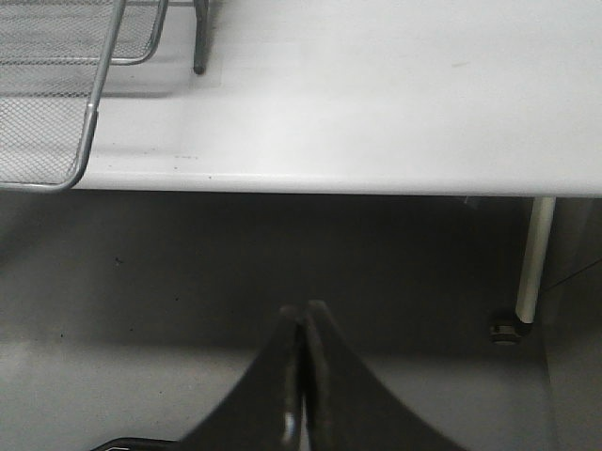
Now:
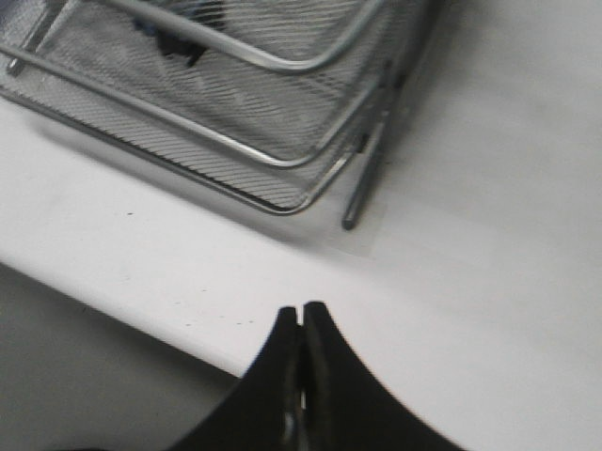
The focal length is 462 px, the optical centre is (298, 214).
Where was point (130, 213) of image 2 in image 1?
[39, 117]
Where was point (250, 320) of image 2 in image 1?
[150, 150]
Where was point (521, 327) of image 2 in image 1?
[331, 90]
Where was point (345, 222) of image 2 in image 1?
[195, 68]
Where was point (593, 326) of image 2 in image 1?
[376, 74]
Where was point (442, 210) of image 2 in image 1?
[260, 43]
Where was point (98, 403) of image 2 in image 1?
[103, 411]
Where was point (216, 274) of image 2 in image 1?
[116, 132]
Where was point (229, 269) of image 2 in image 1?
[124, 125]
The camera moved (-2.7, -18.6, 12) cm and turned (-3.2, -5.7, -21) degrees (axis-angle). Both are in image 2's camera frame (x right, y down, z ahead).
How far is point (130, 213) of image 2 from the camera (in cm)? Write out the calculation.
In image 1: (39, 117)
Lens distortion: small
Without the rotation = (39, 117) rotated by (3.2, 5.7, 21) degrees = (146, 19)
Parallax in y = 19 - 213 = -194 px
Pixels from centre = 19 - 214 = -195 px
Depth = (focal length * move down - pixels from centre * move ahead) / parallax = (462 * (-18.6) - (-195) * 12) / (-194) = (-8593.2 - (-2340)) / (-194) = -6253.2 / (-194) = 32.2 cm
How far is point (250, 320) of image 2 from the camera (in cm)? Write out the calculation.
In image 1: (150, 150)
Lens distortion: small
Without the rotation = (150, 150) rotated by (3.2, 5.7, 21) degrees = (233, 86)
Parallax in y = 86 - 320 = -234 px
Pixels from centre = 86 - 214 = -128 px
Depth = (focal length * move down - pixels from centre * move ahead) / parallax = (462 * (-18.6) - (-128) * 12) / (-234) = (-8593.2 - (-1536)) / (-234) = -7057.2 / (-234) = 30.2 cm
